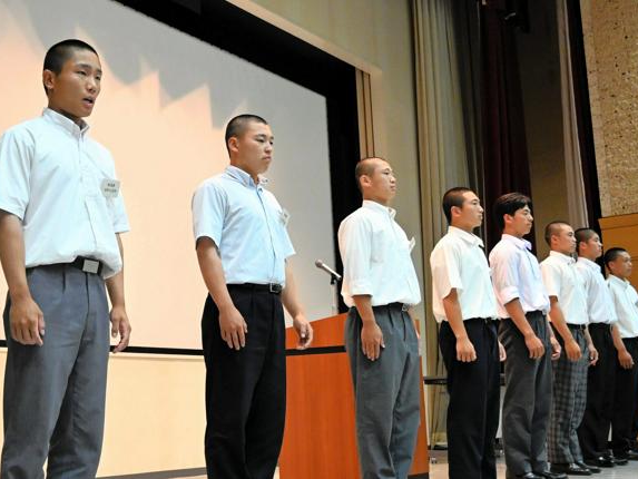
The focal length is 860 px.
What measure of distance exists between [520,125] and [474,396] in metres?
5.01

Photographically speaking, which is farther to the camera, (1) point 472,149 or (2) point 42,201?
(1) point 472,149

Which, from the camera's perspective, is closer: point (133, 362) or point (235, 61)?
point (133, 362)

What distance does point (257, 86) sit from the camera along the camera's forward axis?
6.34 m

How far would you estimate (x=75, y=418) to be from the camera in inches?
77.3

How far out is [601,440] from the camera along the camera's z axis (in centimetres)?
521

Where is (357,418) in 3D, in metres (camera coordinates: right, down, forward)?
(0.14, 0.63, 3.06)

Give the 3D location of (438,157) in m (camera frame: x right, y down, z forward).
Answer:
(1.02, -0.70, 7.37)

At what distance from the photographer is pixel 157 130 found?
5443 millimetres

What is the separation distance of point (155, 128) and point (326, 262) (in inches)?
78.8

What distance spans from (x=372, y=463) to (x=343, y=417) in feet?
2.67

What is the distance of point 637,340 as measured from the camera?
5814 mm

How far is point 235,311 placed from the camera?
93.6 inches

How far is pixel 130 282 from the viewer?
201 inches

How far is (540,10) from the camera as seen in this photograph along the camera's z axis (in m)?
9.23

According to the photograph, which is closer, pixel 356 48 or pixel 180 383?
pixel 180 383

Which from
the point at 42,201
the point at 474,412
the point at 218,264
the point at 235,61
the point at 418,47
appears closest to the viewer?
the point at 42,201

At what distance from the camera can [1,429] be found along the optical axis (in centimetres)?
439

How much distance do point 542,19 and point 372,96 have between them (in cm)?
304

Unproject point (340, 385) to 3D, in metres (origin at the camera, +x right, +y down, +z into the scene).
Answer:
(0.09, 0.65, 3.81)

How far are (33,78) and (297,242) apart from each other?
7.92 ft

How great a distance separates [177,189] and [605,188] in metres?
3.49

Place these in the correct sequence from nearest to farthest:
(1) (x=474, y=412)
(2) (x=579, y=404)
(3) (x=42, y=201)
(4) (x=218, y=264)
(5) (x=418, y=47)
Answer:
(3) (x=42, y=201) → (4) (x=218, y=264) → (1) (x=474, y=412) → (2) (x=579, y=404) → (5) (x=418, y=47)
